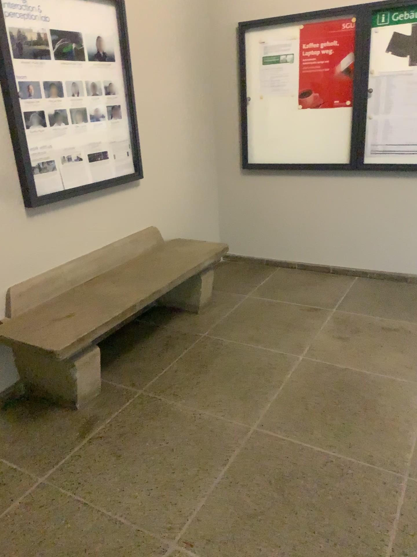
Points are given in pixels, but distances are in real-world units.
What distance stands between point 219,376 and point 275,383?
32 cm

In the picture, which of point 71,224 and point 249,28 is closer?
point 71,224

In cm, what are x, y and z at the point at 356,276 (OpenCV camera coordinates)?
(123, 3, 382)

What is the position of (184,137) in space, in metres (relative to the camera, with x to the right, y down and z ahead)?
(-0.19, -1.10, 3.74)

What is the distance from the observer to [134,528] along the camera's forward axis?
171 cm

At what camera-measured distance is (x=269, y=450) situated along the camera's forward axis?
6.68 feet

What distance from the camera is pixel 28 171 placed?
2.44 metres

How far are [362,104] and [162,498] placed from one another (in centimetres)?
290

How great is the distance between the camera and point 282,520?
1.70m

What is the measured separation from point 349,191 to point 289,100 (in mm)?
870

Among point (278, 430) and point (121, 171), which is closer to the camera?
point (278, 430)

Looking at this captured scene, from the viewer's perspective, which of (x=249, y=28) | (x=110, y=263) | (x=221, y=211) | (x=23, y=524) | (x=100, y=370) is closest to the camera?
(x=23, y=524)

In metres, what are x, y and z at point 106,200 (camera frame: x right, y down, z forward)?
(-0.66, -0.47, 3.03)

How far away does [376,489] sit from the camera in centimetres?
180

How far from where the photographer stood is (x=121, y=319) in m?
2.48

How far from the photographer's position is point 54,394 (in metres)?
2.48

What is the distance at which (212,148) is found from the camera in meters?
4.13

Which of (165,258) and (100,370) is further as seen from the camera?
(165,258)

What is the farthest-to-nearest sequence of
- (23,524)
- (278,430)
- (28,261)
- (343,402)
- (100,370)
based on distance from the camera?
(100,370), (28,261), (343,402), (278,430), (23,524)

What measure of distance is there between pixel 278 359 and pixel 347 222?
155 cm

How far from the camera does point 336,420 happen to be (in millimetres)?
2191

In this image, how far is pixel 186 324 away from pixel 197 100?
189 cm

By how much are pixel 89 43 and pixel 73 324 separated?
5.45 ft
